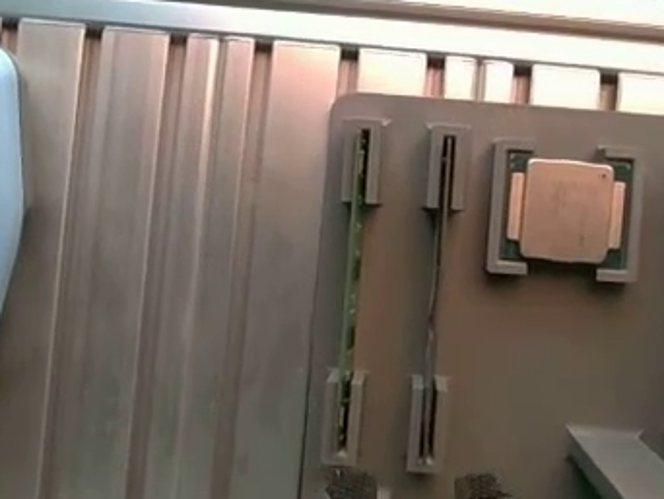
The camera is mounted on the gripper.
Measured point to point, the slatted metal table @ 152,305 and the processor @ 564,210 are 0.189 m apart.
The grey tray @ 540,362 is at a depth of 0.338 m.
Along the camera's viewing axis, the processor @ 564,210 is 0.322 m out.
